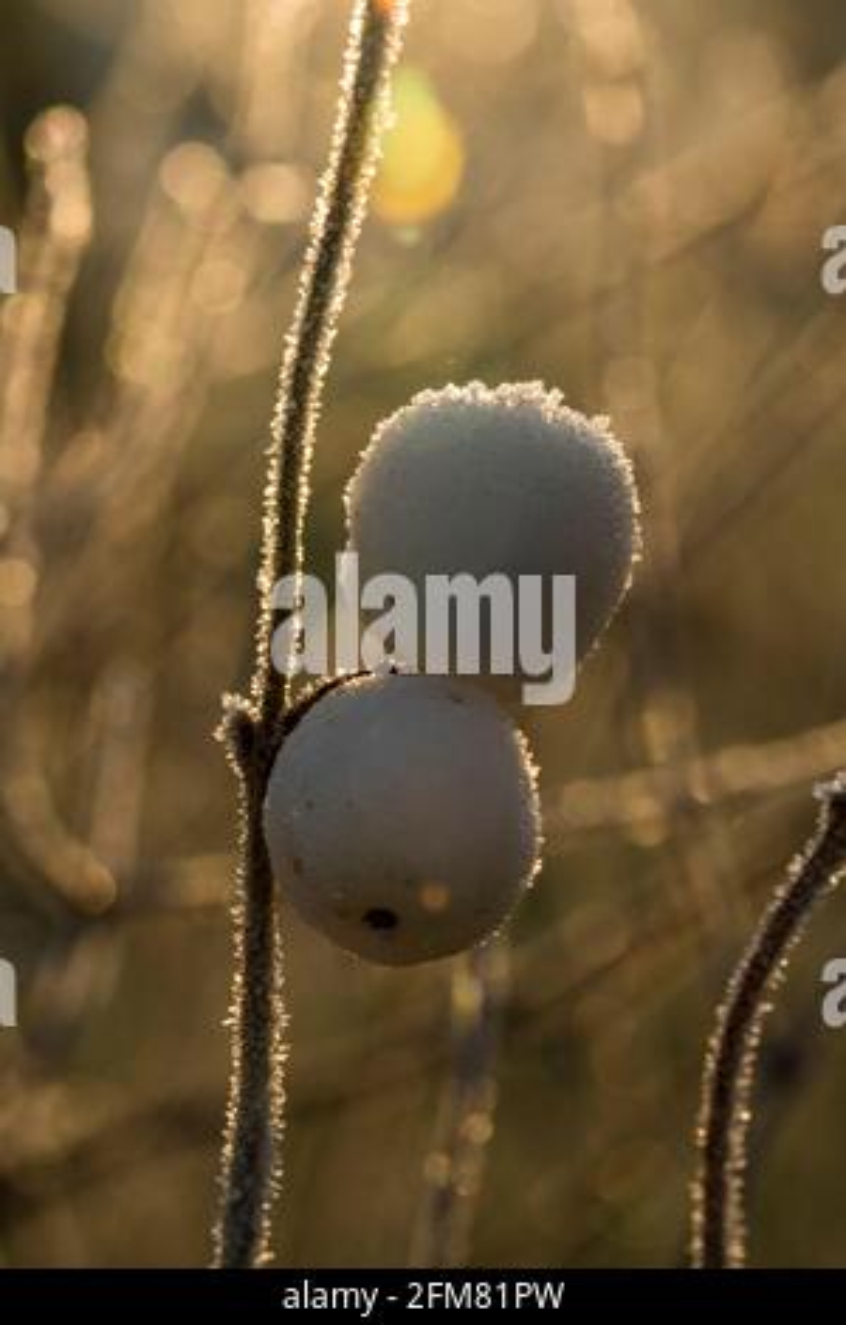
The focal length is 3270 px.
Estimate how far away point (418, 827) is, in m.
0.14
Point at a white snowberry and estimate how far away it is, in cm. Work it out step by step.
Position in the image: (497, 497)
Edge pixels: (359, 466), (635, 528)
Apparent size = √((635 − 359)² + (528 − 466)²) = 283 px
Actual size ≈ 1.2 cm
Depth = focal length × actual size ÷ apparent size = 3270 × 1.2 ÷ 283 = 13.9 cm
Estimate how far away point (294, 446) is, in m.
0.13
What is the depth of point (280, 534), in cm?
13.5
